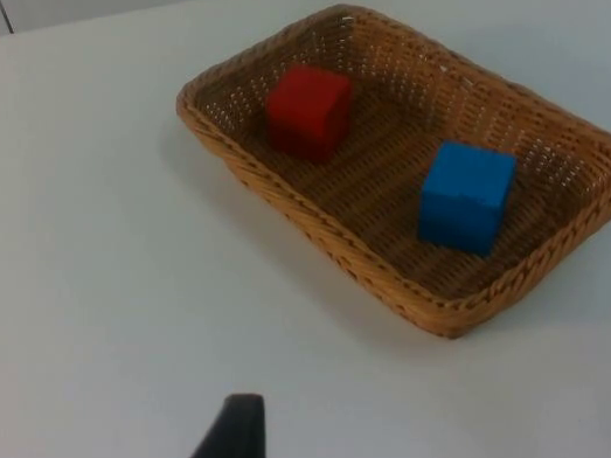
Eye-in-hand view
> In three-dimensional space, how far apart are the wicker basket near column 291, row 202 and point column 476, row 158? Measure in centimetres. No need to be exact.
About 13 cm.
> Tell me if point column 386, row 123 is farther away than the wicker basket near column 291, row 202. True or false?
True
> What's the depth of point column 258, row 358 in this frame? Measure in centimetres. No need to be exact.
The camera is 46 cm from point column 258, row 358.
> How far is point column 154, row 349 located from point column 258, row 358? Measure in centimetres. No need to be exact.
Approximately 7 cm.
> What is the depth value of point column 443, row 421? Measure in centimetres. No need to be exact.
Close to 43 cm.
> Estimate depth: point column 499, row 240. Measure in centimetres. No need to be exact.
Somewhere near 50 cm.
